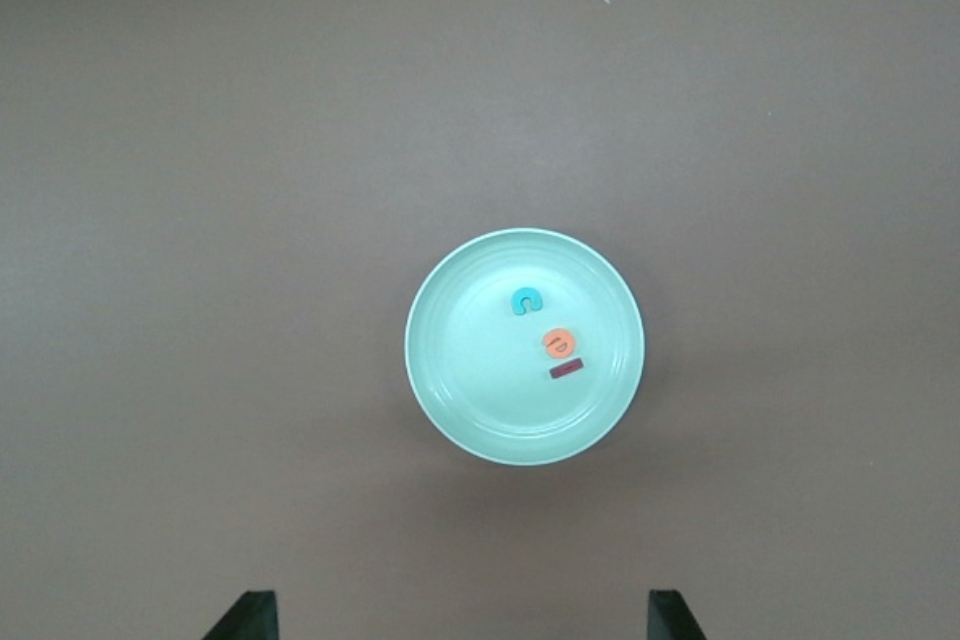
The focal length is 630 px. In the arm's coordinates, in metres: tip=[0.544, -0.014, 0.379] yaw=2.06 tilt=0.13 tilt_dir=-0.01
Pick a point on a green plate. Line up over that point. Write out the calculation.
Green plate: at (522, 401)
Where the gripper would land: (521, 349)
Error right in the picture ≈ 0.001 m
Error up in the picture ≈ -0.045 m
Picture right, in the arm's axes = (cos(yaw), sin(yaw)) = (cos(2.06), sin(2.06)) = (-0.470, 0.883)
Picture up, in the arm's axes = (-sin(yaw), cos(yaw)) = (-0.883, -0.470)
Move = error right × picture right + error up × picture up = 0.001 × (-0.470, 0.883) + (-0.045) × (-0.883, -0.470) = (0.039, 0.022) m
Goal = tip + move = (0.544, -0.014) + (0.039, 0.022) = (0.583, 0.008) m
Length of the move = √(0.039² + 0.022²) = 0.045 m
Lined up before moving (within 0.02 m)? 0.045 ≥ 0.02, so no
